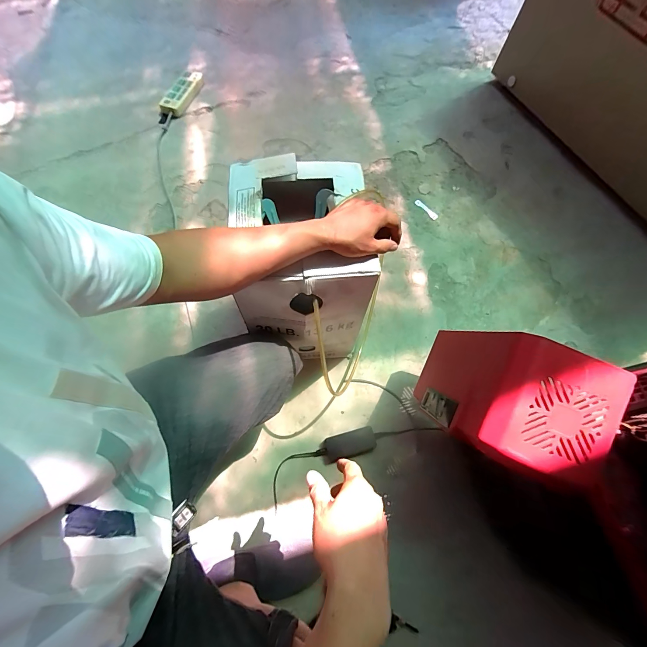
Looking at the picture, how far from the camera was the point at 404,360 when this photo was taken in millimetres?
872

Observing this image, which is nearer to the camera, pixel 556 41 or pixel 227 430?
pixel 227 430

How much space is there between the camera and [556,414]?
16.10 inches

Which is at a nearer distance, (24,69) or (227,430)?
(227,430)

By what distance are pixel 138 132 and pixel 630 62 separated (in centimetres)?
158.2

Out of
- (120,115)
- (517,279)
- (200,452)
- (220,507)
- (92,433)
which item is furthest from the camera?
(120,115)

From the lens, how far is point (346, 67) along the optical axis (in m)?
1.327

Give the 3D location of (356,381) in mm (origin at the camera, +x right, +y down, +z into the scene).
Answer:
(88, 155, 849)

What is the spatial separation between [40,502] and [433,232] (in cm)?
106.5

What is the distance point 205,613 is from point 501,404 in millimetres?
433

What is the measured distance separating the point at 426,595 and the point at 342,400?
448mm

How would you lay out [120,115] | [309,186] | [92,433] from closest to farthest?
[92,433]
[309,186]
[120,115]

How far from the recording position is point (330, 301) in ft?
1.787

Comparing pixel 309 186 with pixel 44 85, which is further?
pixel 44 85

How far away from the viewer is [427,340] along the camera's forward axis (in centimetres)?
89.0

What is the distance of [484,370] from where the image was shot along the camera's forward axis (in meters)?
0.485

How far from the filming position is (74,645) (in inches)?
6.84

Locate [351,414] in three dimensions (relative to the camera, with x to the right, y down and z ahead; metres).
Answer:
(0.072, 0.233, 0.814)

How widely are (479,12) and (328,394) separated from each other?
193.2cm

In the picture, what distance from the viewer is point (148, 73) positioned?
1.251 meters

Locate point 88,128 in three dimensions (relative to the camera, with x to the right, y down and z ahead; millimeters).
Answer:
(-852, -706, 1150)

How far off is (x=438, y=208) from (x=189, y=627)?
3.755 feet

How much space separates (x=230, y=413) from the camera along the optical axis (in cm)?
53.1
